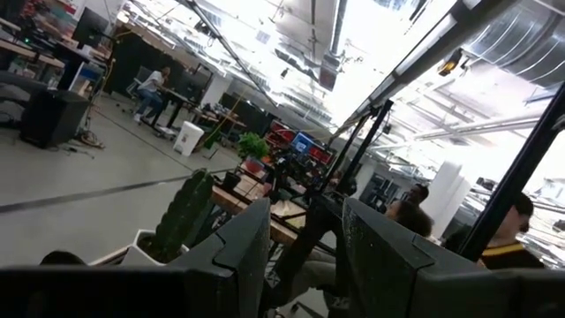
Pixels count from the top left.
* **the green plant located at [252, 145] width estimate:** 0.7 ft.
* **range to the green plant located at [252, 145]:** 6.6 ft.
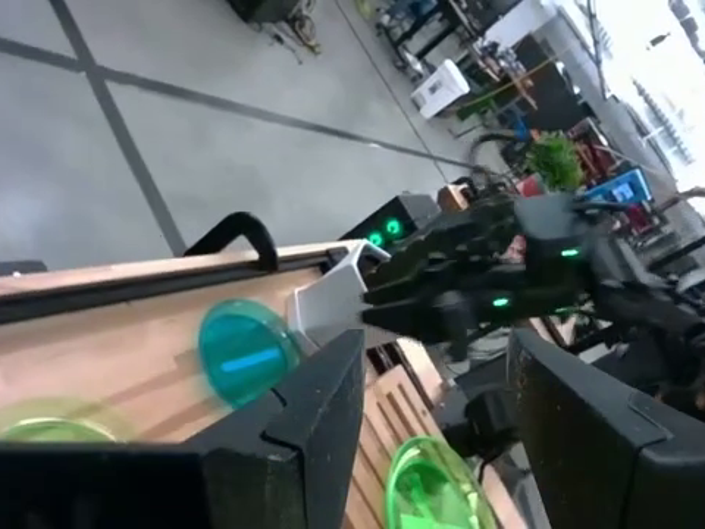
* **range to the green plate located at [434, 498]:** 1.4 ft.
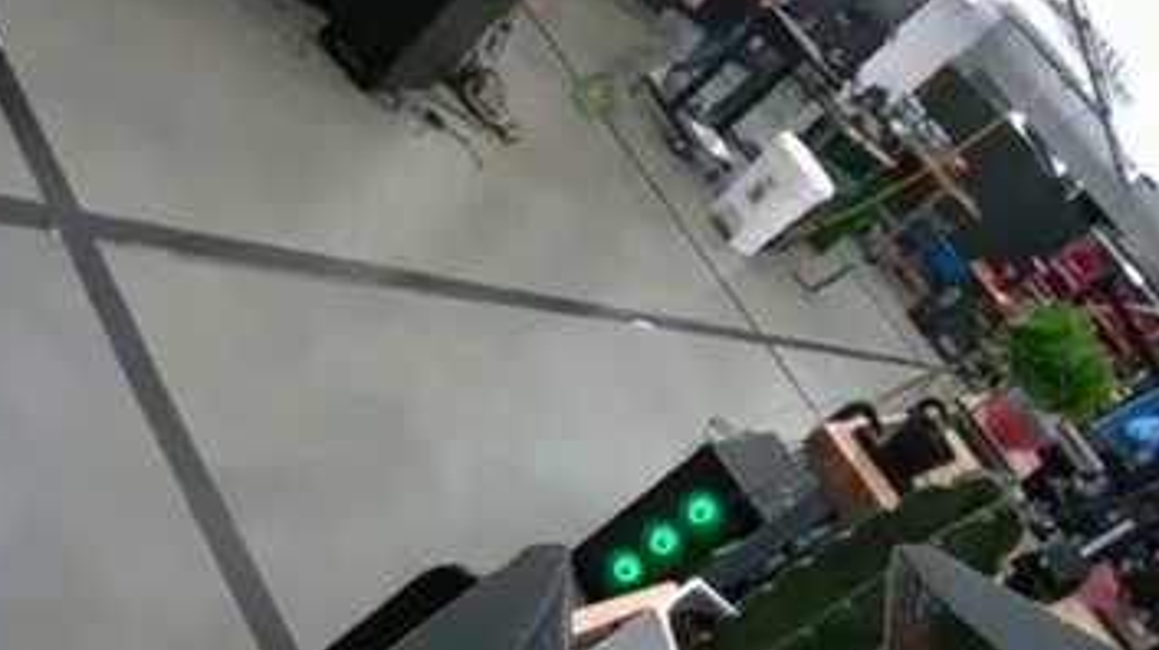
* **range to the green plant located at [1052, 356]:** 6.1 ft.
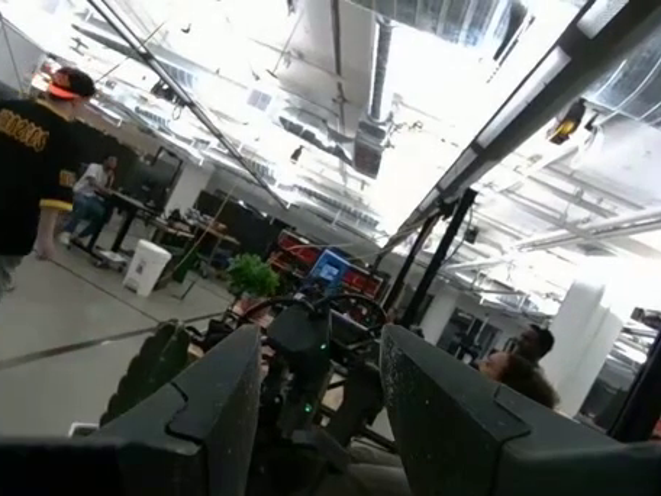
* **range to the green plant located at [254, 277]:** 6.6 ft.
